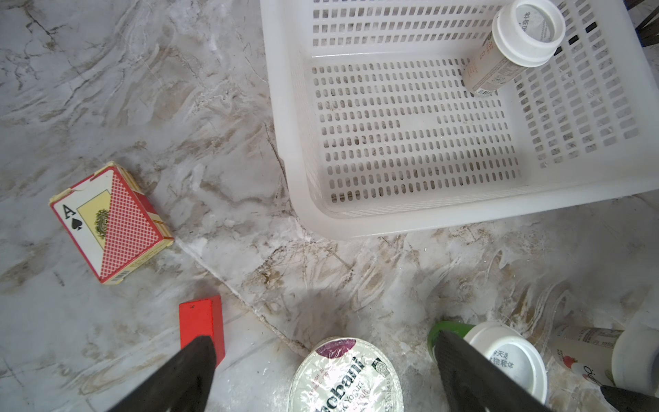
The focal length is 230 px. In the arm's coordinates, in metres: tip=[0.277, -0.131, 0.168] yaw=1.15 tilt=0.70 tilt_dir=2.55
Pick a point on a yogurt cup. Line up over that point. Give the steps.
Yogurt cup: at (346, 378)
Where the gripper would land: (306, 297)
Offset right in the picture ~ 0.030 m
Offset up in the picture ~ -0.053 m
Picture right, in the arm's axes = (cos(yaw), sin(yaw)) = (cos(1.15), sin(1.15)) = (0.408, 0.913)
Picture up, in the arm's axes = (-sin(yaw), cos(yaw)) = (-0.913, 0.408)
Move = offset right * picture right + offset up * picture up = 0.030 * (0.408, 0.913) + (-0.053) * (-0.913, 0.408) = (0.061, 0.006) m
Goal = tip + move = (0.277, -0.131) + (0.061, 0.006) = (0.338, -0.125) m
Distance to move = sqrt(0.061**2 + 0.006**2) = 0.061 m
Lined up already (within 0.02 m)? 0.061 >= 0.02, so no
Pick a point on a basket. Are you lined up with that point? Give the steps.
Basket: at (403, 155)
Where the gripper would land: (306, 297)
Offset right in the picture ~ 0.115 m
Offset up in the picture ~ 0.152 m
Picture right, in the arm's axes = (cos(yaw), sin(yaw)) = (cos(1.15), sin(1.15)) = (0.408, 0.913)
Picture up, in the arm's axes = (-sin(yaw), cos(yaw)) = (-0.913, 0.408)
Move = offset right * picture right + offset up * picture up = 0.115 * (0.408, 0.913) + 0.152 * (-0.913, 0.408) = (-0.092, 0.167) m
Goal = tip + move = (0.277, -0.131) + (-0.092, 0.167) = (0.185, 0.036) m
Distance to move = sqrt((-0.092)**2 + 0.167**2) = 0.191 m
Lined up (within 0.02 m)? 0.191 >= 0.02, so no
